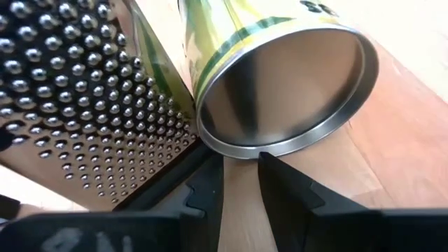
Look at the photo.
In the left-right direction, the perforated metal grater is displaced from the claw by 0.05 m to the left.
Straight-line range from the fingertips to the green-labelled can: 0.06 m.
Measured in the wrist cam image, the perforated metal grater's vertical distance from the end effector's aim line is 0.03 m up.
